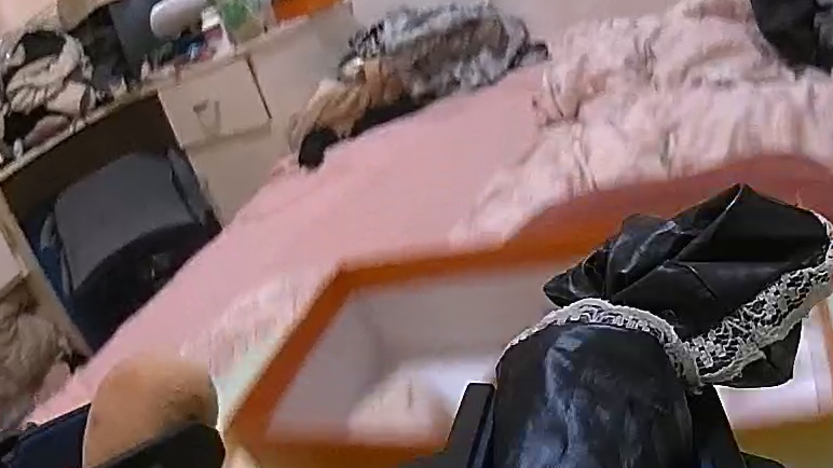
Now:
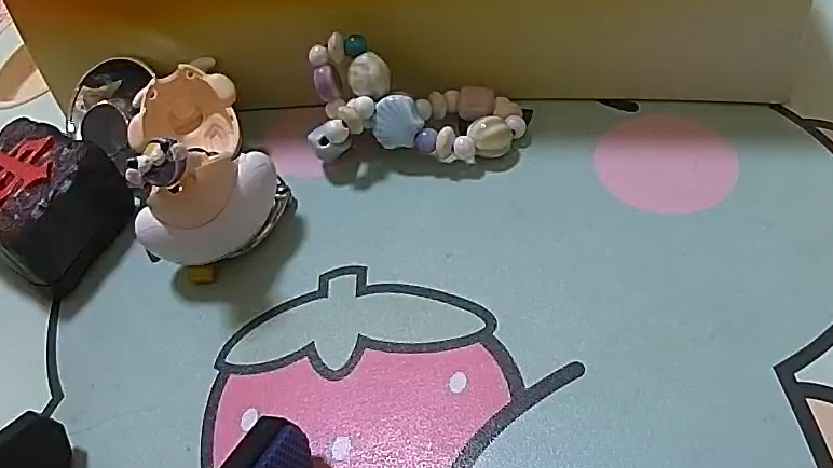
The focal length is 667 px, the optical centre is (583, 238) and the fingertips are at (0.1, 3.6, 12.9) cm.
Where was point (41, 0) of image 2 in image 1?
[265, 450]
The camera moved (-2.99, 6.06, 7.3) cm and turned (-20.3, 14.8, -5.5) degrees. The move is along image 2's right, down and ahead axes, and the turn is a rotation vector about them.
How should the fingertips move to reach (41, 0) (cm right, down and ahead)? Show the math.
Same point in image 1: (265, 450)
Lens distortion: too large to triangulate
Estimated depth ≈ 13.8 cm
Right of the camera ≈ -16.0 cm
Down from the camera ≈ -7.0 cm
Offset = (right, down, depth) - fingertips = (-16.0, -7.0, 13.8) - (0.1, 3.6, 12.9) = (-16.1, -10.6, 0.9) cm
Between the fingers? no
